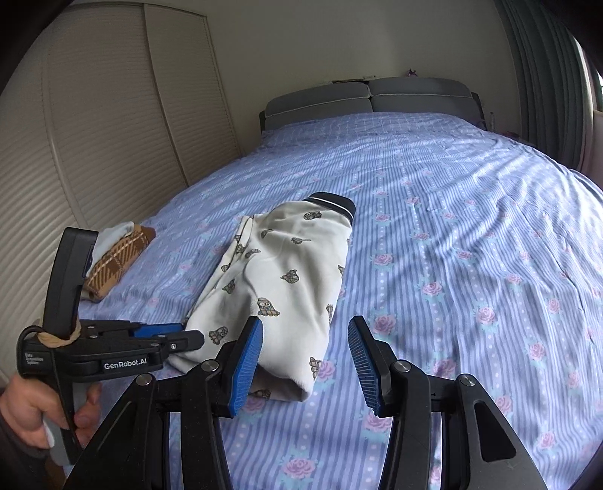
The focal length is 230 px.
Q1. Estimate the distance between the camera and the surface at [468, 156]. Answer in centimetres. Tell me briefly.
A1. Roughly 50.5 cm from the viewpoint.

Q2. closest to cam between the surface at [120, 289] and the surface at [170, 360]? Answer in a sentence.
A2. The closer one is the surface at [170, 360].

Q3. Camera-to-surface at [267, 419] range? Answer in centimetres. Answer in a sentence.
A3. The depth is 15.3 cm.

